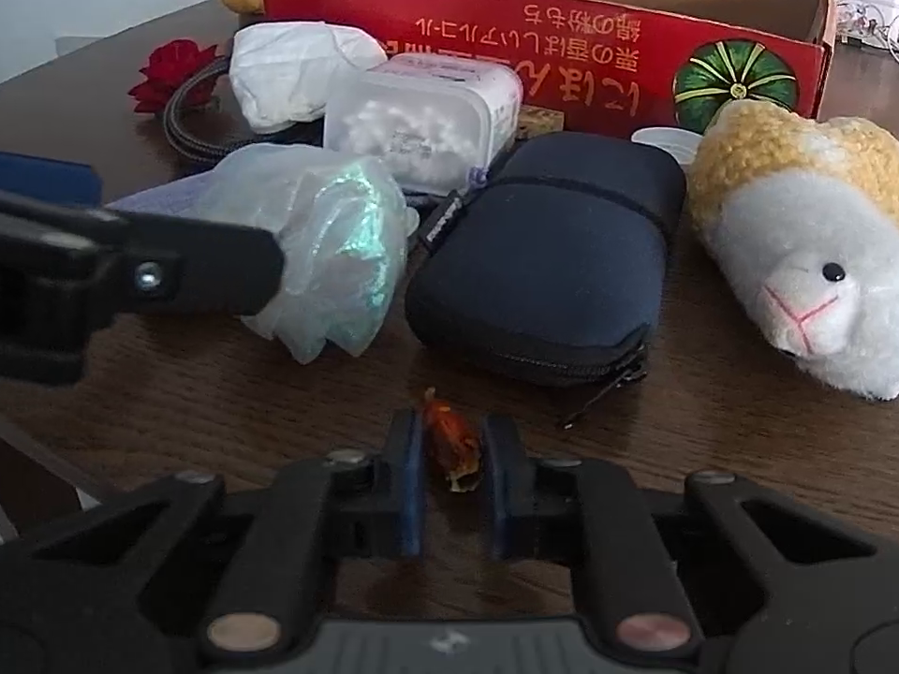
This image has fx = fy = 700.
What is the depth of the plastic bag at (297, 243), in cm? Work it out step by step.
True size ≈ 5.4 cm
Opposite edges: (272, 338), (322, 149)
Size in pixels = √((322 - 272)² + (338 - 149)²) = 196 px
Depth = focal length · true size / size in pixels = 700 · 5.4 / 196 = 19.3 cm
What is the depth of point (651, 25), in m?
0.300
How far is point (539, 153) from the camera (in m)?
0.256
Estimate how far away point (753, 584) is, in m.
0.062
